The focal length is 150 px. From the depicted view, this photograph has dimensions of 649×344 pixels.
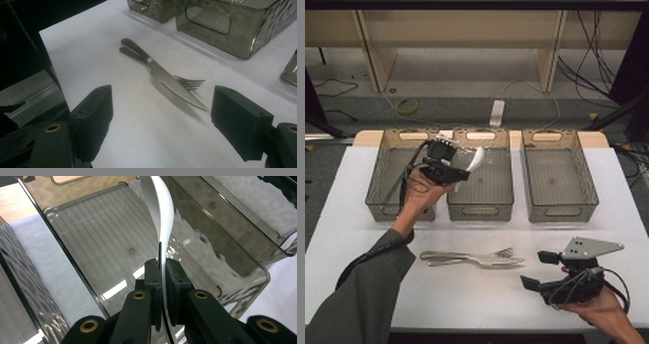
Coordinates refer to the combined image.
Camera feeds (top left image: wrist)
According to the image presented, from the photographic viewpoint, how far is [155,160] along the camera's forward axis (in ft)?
0.535

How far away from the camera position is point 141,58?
273 mm

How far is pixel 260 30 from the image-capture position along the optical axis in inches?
7.44

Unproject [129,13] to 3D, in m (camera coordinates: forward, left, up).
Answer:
(0.404, 0.050, 0.189)

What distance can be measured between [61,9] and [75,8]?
9.6 cm

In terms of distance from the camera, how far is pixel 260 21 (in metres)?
0.176

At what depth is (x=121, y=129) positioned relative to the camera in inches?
7.66

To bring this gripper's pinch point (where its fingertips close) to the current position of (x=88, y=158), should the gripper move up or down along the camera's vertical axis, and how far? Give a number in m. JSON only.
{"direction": "down", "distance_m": 0.026}

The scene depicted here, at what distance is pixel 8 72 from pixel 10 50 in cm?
23.7

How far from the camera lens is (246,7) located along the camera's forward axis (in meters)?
0.174

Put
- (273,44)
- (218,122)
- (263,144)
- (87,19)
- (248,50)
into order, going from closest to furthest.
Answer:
(263,144) < (218,122) < (248,50) < (273,44) < (87,19)

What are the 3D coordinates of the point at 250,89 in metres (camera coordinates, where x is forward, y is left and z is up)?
(0.193, -0.131, -0.006)

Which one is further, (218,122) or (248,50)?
(248,50)

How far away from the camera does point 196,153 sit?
0.159 meters

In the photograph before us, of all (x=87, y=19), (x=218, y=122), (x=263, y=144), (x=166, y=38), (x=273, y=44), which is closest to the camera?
(x=263, y=144)

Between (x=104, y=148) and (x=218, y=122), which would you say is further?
(x=104, y=148)

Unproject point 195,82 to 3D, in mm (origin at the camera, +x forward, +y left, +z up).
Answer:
(217, -68, 3)

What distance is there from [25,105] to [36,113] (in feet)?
0.603

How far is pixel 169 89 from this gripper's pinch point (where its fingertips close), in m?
0.090

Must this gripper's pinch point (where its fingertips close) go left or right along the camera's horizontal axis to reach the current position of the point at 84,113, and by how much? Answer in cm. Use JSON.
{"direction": "left", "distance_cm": 3.8}

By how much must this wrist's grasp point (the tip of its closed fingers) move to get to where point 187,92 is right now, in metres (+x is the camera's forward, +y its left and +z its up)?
(0.075, -0.039, -0.002)

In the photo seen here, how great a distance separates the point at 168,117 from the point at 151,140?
0.116 feet

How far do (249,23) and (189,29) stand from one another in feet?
0.356

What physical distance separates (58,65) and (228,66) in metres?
0.322

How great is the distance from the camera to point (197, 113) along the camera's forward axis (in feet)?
0.613

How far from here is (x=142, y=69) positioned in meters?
0.259

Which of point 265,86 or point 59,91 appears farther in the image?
point 59,91
